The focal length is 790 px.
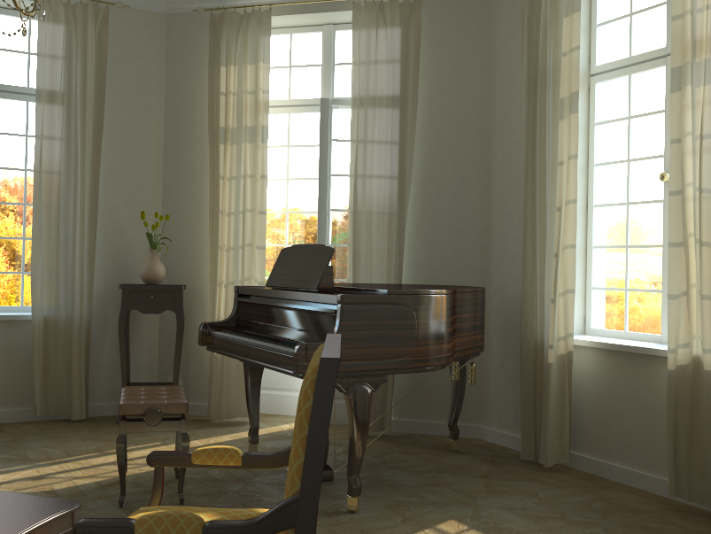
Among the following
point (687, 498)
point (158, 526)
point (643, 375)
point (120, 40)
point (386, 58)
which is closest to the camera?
point (158, 526)

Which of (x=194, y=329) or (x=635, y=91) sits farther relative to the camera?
(x=194, y=329)

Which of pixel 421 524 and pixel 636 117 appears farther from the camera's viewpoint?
pixel 636 117

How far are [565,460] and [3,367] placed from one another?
14.1 feet

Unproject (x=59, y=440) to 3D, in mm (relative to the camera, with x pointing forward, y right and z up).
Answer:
(5634, -2139, -1255)

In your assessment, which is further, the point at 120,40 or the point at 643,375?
the point at 120,40

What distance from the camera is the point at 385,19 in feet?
20.1

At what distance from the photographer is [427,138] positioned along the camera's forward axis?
624 centimetres

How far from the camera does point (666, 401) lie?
468cm

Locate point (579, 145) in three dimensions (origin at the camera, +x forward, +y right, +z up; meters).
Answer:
(5.59, 1.58, 0.86)

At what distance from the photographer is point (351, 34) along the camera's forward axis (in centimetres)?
673

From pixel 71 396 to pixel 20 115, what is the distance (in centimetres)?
239

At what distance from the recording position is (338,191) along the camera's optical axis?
6500 millimetres

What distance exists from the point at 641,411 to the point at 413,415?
193 cm

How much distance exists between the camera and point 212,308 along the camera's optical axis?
6.54 meters

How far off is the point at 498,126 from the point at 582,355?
187 cm

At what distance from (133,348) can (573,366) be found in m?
3.65

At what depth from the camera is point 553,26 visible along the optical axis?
17.2 feet

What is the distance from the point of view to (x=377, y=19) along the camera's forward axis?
6.12 meters

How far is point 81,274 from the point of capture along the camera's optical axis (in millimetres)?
6299

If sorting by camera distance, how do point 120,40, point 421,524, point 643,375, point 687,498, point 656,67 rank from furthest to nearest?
point 120,40 → point 656,67 → point 643,375 → point 687,498 → point 421,524

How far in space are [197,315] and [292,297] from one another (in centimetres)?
238

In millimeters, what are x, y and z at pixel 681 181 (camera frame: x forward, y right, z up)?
(4421, 1812, 474)
